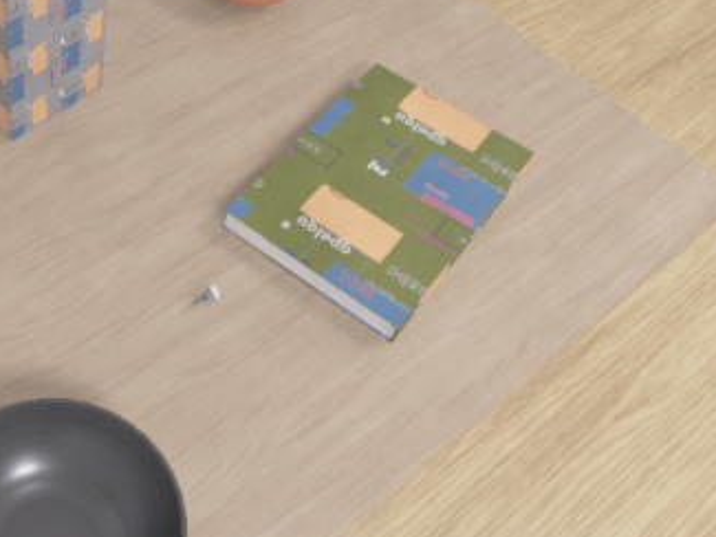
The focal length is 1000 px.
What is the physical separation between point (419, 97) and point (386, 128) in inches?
2.06

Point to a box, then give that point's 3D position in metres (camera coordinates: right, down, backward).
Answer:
(31, 12), at (-0.234, -0.187, -0.685)

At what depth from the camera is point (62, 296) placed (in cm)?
70.5

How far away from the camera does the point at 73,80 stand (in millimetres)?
788

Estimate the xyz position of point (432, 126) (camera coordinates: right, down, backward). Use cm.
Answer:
(6.1, -12.1, -86.8)

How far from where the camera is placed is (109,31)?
873 mm

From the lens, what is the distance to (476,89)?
0.94m

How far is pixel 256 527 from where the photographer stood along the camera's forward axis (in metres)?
0.65

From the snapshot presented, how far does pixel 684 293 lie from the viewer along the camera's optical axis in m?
2.10

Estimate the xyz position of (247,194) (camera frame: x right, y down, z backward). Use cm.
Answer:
(-8.5, -5.8, -77.6)

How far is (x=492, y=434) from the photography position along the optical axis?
180.5cm

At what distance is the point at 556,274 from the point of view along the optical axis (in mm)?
832
